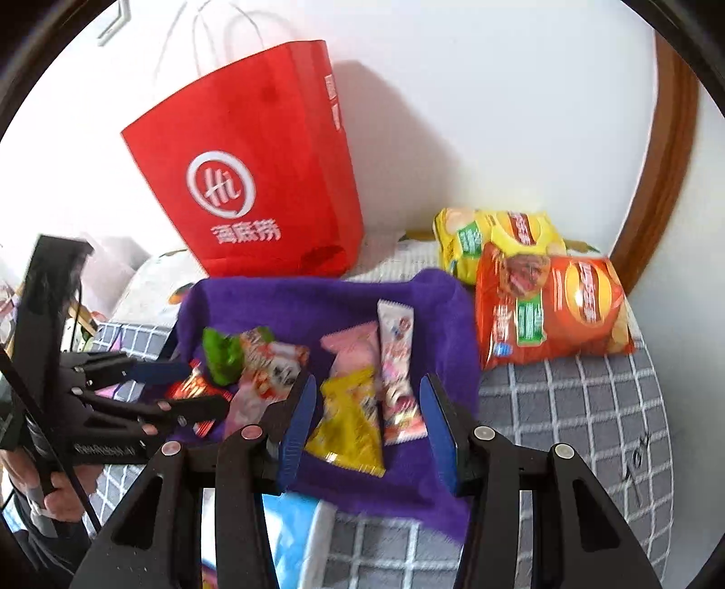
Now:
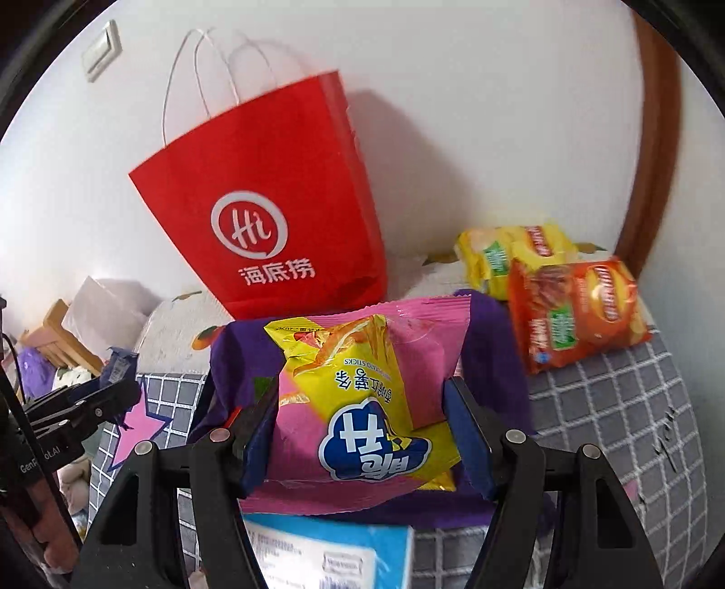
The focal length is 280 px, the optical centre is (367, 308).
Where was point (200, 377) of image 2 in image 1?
[169, 330]
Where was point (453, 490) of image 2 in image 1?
[381, 475]
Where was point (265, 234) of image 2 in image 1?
[234, 194]
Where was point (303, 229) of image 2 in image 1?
[269, 192]
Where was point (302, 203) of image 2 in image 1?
[268, 165]
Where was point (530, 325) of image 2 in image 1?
[493, 313]
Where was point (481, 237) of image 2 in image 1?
[459, 217]
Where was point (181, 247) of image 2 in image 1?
[162, 203]
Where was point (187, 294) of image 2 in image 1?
[173, 251]
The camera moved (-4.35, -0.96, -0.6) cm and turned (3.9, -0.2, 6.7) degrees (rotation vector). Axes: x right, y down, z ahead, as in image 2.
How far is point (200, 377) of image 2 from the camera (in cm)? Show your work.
In image 1: (169, 330)
Lens distortion: too large to triangulate
Estimated depth ≈ 33.0 cm
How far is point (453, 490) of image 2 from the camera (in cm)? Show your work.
In image 1: (381, 475)
Lens distortion: too large to triangulate
Estimated depth ≈ 19.2 cm
